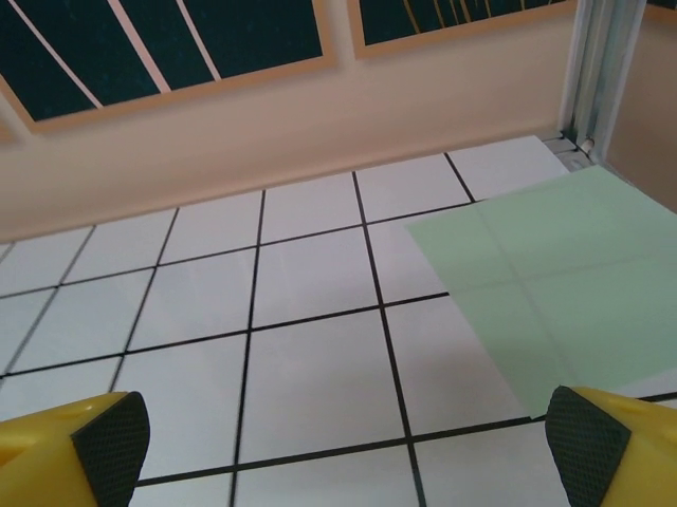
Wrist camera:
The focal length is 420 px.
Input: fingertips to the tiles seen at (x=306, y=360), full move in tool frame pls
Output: left 2.4 centimetres, down 11.6 centimetres, forward 15.4 centimetres
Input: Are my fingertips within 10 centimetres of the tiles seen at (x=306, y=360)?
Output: no
